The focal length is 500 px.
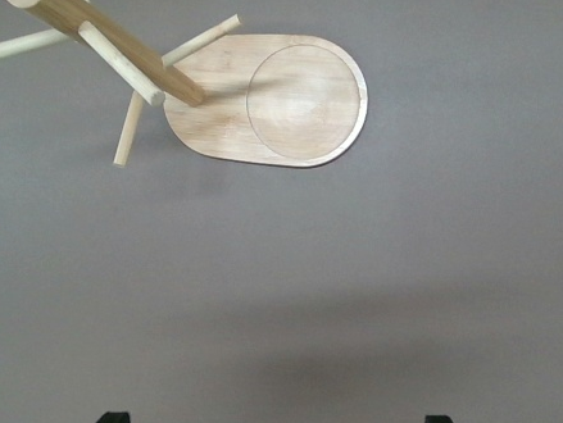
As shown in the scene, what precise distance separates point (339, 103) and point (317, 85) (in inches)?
1.16

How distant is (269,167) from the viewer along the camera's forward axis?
0.543 m

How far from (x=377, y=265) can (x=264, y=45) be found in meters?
0.262

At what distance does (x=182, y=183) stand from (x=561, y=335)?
0.442 metres

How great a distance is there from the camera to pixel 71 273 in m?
0.577

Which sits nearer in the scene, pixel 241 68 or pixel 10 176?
pixel 241 68

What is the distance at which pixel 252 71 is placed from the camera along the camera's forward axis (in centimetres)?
53.4

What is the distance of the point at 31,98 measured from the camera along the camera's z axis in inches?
22.63

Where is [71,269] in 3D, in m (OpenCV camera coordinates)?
(-0.239, 0.067, 0.576)

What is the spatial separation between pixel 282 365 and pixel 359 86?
0.314 m

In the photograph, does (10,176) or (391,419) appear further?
(10,176)

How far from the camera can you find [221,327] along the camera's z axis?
0.556 meters

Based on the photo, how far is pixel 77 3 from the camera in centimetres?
29.0

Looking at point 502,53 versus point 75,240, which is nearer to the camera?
point 502,53

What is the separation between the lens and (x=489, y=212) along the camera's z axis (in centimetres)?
51.4

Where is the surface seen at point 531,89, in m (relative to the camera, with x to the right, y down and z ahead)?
(0.259, -0.127, 0.505)

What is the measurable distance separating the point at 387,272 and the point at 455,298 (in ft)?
0.256

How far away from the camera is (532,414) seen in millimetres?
514

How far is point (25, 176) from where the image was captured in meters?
0.579

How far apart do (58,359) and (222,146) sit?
12.34 inches

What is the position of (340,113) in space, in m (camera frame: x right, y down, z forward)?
(0.062, -0.102, 0.523)
